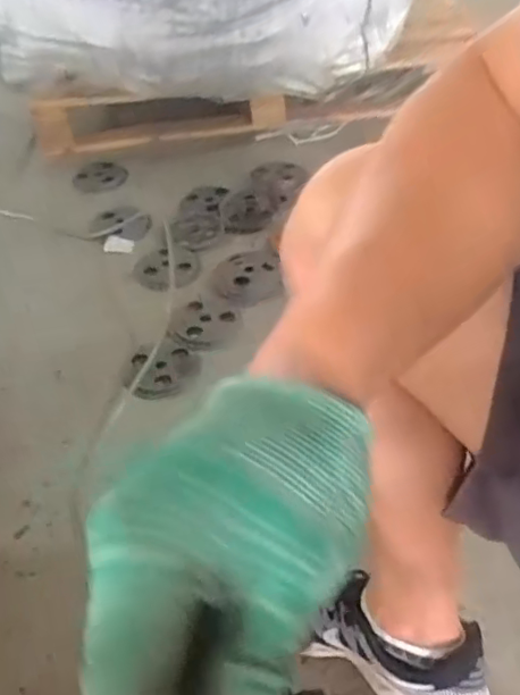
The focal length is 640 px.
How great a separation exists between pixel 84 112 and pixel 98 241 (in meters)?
0.482

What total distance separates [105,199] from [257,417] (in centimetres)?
128.9

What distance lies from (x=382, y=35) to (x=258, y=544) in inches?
55.26

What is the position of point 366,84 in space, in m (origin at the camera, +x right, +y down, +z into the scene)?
(0.248, -0.613, 1.601)

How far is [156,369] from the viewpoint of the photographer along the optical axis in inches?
39.21

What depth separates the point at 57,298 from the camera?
3.899ft

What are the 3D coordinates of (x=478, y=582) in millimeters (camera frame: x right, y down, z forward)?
(249, 269, 710)

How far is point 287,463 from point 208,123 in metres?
1.523

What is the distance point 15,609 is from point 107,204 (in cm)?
90.1

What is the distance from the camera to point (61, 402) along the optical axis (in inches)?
38.15

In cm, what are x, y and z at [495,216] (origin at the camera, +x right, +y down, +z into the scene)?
(11.6, -6.3, 32.9)

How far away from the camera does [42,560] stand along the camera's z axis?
30.26 inches

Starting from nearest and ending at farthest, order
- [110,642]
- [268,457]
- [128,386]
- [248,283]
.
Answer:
1. [110,642]
2. [268,457]
3. [128,386]
4. [248,283]

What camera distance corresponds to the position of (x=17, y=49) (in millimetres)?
1340

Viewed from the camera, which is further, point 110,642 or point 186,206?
point 186,206

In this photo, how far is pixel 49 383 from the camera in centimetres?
99.0

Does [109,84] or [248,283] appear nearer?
[248,283]

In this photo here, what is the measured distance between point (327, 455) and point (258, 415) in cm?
2.6

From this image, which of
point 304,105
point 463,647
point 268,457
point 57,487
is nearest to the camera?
point 268,457

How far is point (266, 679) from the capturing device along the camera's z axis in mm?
175

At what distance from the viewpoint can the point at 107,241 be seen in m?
1.270

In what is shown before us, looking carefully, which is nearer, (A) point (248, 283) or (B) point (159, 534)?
(B) point (159, 534)

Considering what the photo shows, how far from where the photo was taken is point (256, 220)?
129.9cm
